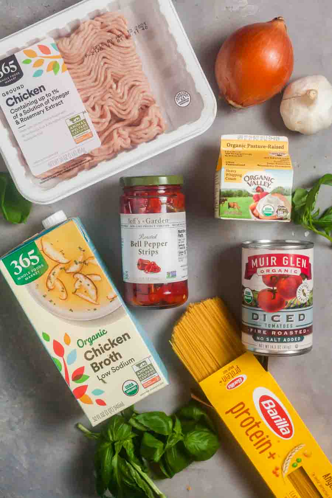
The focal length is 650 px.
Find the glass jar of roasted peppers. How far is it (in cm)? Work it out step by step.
Location: (154, 241)
Edge pixels: (151, 176), (156, 307)
Size in pixels = sqrt((156 - 151)**2 + (307 - 176)**2) = 131 px
Actual size ~ 13.0 cm
Depth = focal length * actual size / size in pixels = 650 * 13.0 / 131 = 64.5 cm
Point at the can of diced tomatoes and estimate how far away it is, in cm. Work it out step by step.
Location: (276, 297)
Edge pixels: (276, 241), (277, 354)
Size in pixels = sqrt((277 - 276)**2 + (354 - 241)**2) = 113 px
Actual size ~ 11.1 cm
Depth = focal length * actual size / size in pixels = 650 * 11.1 / 113 = 63.8 cm
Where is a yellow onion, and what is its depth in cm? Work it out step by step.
Location: (254, 63)
Edge pixels: (228, 102), (283, 19)
Size in pixels = sqrt((283 - 228)**2 + (102 - 19)**2) = 100 px
Actual size ~ 10.0 cm
Depth = focal length * actual size / size in pixels = 650 * 10.0 / 100 = 65.0 cm
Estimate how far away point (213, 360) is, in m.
0.686
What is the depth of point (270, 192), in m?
0.642
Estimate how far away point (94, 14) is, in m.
0.653
